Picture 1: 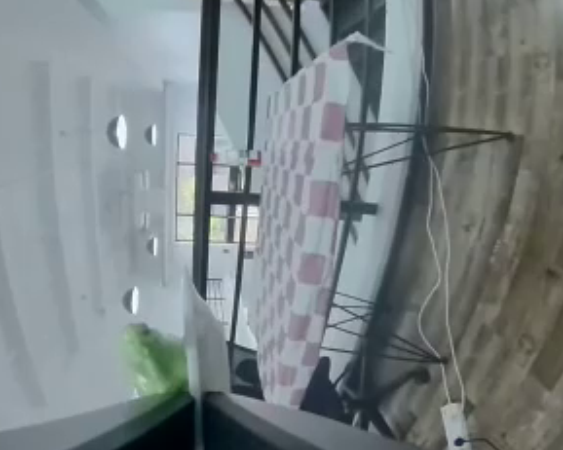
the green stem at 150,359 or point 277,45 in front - The green stem at 150,359
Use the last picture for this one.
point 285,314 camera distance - 0.895 meters
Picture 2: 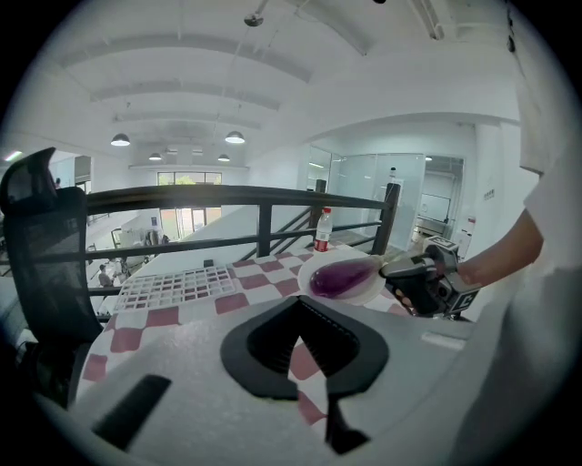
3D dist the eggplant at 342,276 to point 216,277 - 0.403 meters
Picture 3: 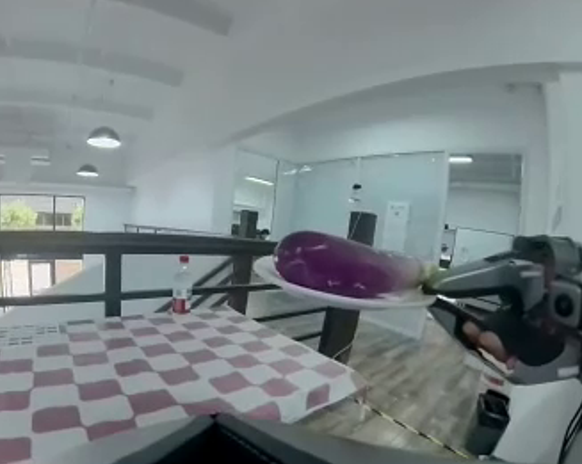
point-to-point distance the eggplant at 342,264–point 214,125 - 3.818 meters
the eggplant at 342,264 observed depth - 0.211 meters
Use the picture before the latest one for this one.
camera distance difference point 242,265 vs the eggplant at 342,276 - 0.303 meters
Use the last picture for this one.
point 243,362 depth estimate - 0.644 meters
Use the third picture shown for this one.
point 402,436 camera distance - 1.459 meters
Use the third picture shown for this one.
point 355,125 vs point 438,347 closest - Point 438,347
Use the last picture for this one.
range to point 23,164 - 4.071 meters
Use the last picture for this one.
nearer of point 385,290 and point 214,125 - Point 385,290
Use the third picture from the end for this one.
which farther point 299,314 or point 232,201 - Point 232,201
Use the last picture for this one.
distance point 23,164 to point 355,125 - 6.576 meters
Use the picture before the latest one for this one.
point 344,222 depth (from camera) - 4.563 meters
